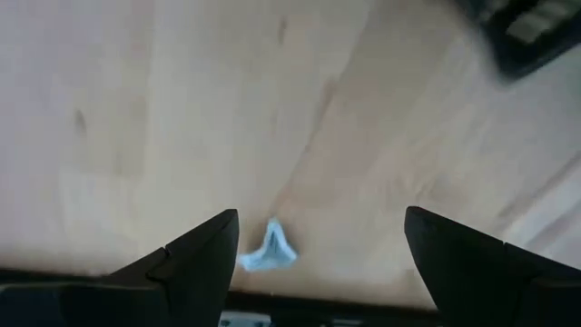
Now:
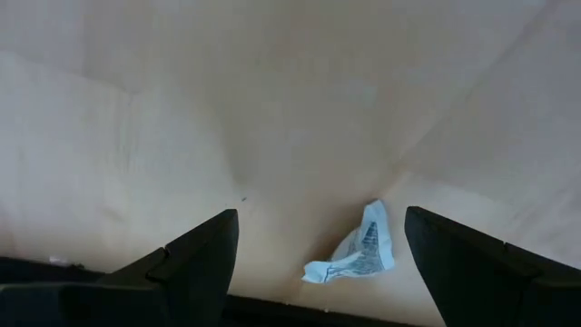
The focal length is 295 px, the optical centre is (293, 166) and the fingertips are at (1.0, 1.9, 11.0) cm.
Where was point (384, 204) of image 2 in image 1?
[279, 219]
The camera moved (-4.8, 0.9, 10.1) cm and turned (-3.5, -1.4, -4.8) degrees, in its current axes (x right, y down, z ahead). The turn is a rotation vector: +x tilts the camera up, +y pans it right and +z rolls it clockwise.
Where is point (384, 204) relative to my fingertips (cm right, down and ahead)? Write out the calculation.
Match in image 1: (279, 219)
Lens distortion: small
Without the rotation = (279, 219) rotated by (3.5, 1.4, 4.8) degrees = (283, 200)
Parallax in x = 283 − 384 = -101 px
Pixels from centre = 283 − 293 = -10 px
Depth = (focal length × move right − pixels from centre × move ahead) ÷ parallax = (295 × (-4.8) − (-10) × 10.1) ÷ (-101) = (-1416 − (-101)) ÷ (-101) = -1315 ÷ (-101) = 13.0 cm
Right of the camera = (x − centre x) × depth ÷ focal length = (384 − 293) × 13.0 ÷ 295 = 4.0 cm
Down from the camera = (y − centre y) × depth ÷ focal length = (204 − 166) × 13.0 ÷ 295 = 1.7 cm
From the fingertips = (right, down, depth) − fingertips = (4.0, 1.7, 13.0) − (1.0, 1.9, 11.0) = (3.0, -0.2, 2.0) cm
Would closing now pinch that exact spot? no
